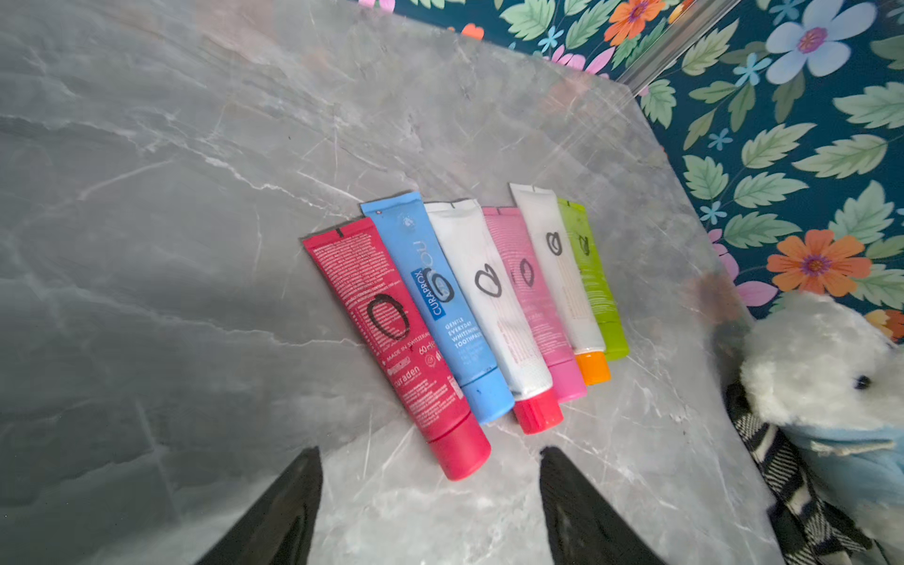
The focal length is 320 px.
(1) After going 5 centimeters forward, am I still short of the orange cap at 593,368?
Solution: yep
(2) Is the target, the orange cap at 593,368, left or right of where the fingers are?
Solution: right
(3) What's the along-axis gap between the gripper tips and the red cap at 539,413?
Solution: 7.4 centimeters
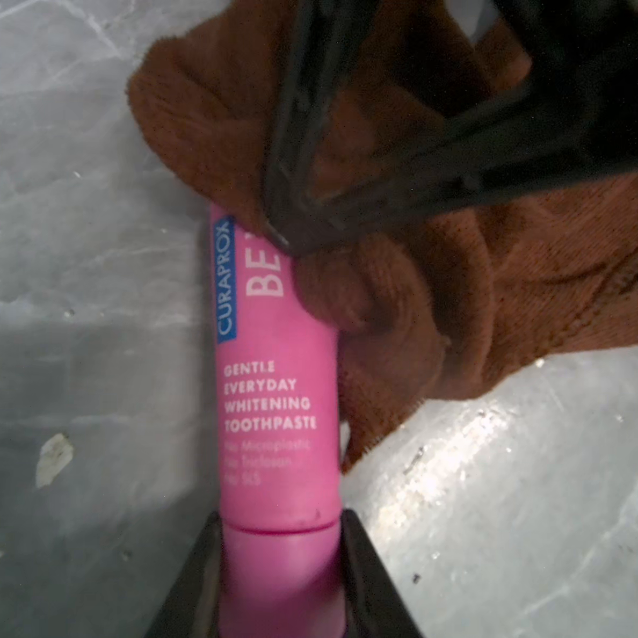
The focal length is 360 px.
(4) After going 9 centimeters forward, am I still short of the brown cloth at 515,278?
Solution: nope
(5) Is the target, the brown cloth at 515,278, left or right of where the fingers are?
Solution: right
(6) What's the along-axis gap between the gripper tips and the pink toothpaste tube at 274,391?
Solution: 0.7 centimeters
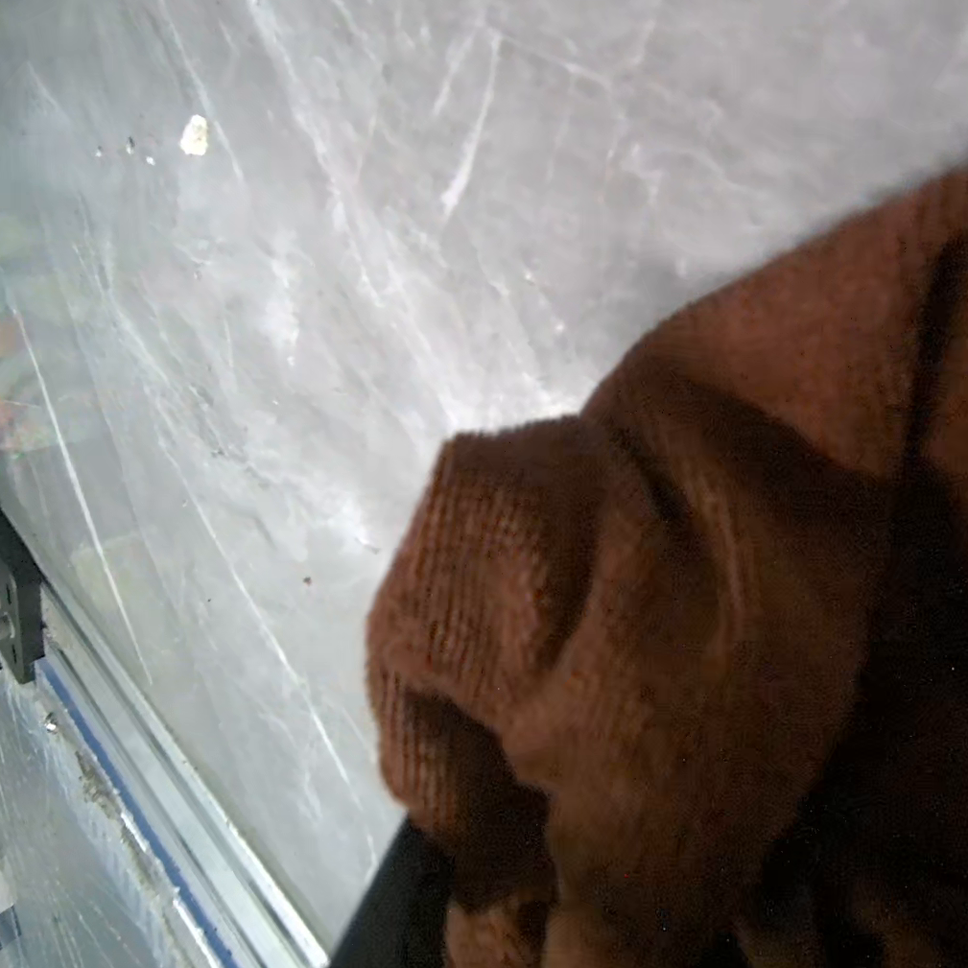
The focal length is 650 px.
(7) Is the target, the brown cloth at 960,571, left or right of where the fingers are?
Solution: right
